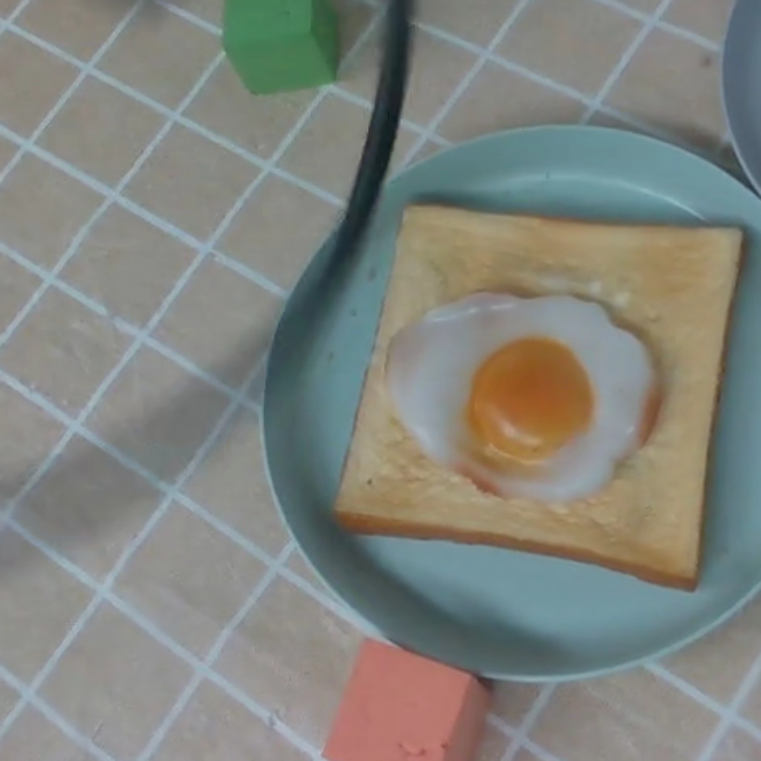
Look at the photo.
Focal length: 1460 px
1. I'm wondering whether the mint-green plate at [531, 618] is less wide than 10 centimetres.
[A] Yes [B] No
[B] No
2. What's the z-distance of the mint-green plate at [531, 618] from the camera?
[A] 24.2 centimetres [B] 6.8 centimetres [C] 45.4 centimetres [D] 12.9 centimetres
[C] 45.4 centimetres
